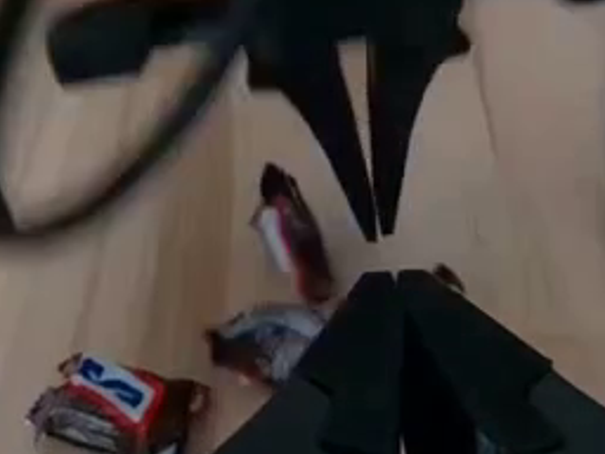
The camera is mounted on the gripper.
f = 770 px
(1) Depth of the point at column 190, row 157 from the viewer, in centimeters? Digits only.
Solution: 32.8
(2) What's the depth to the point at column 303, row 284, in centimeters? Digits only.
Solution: 28.2
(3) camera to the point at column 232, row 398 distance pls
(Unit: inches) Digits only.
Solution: 10.2
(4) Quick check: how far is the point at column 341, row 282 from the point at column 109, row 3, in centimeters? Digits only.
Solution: 12.8
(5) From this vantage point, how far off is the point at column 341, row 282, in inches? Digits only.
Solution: 11.3
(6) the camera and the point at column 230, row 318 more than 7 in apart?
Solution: yep
